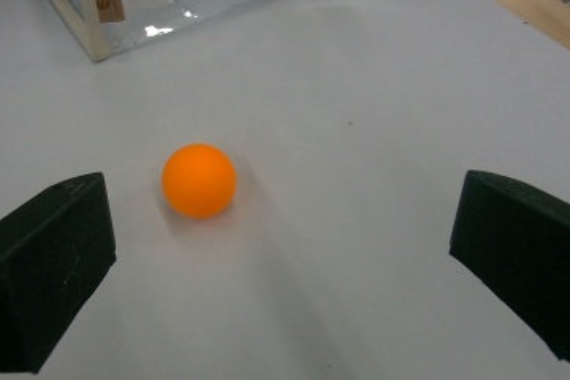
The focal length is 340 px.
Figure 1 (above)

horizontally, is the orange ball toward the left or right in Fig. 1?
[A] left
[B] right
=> [A]
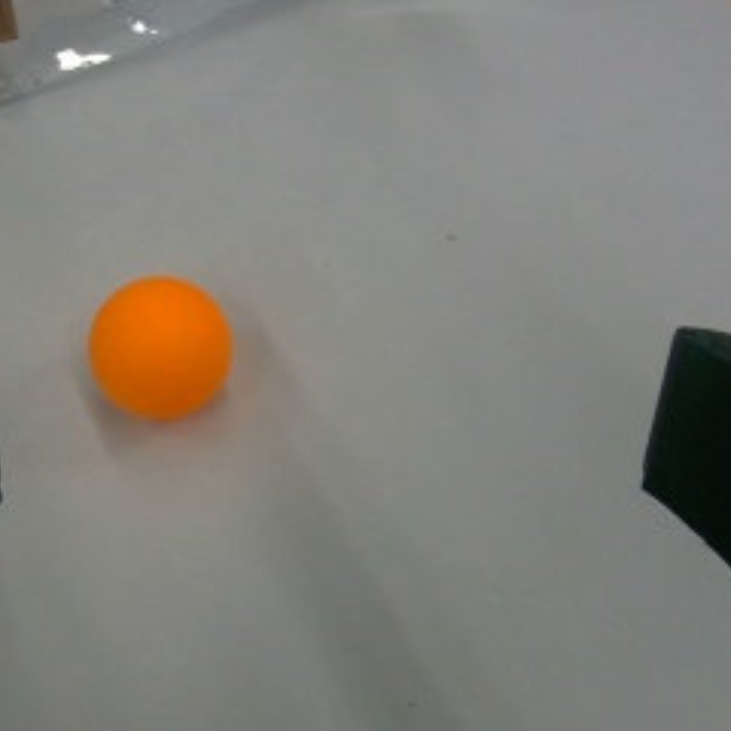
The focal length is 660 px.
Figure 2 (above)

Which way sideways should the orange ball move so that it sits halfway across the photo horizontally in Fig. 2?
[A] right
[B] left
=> [A]
